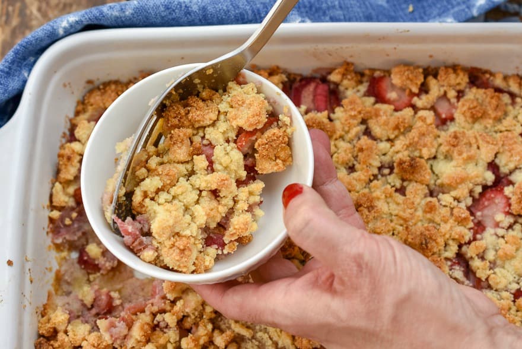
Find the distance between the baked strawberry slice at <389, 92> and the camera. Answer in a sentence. The baked strawberry slice at <389, 92> lies at roughly 40.3 cm from the camera.
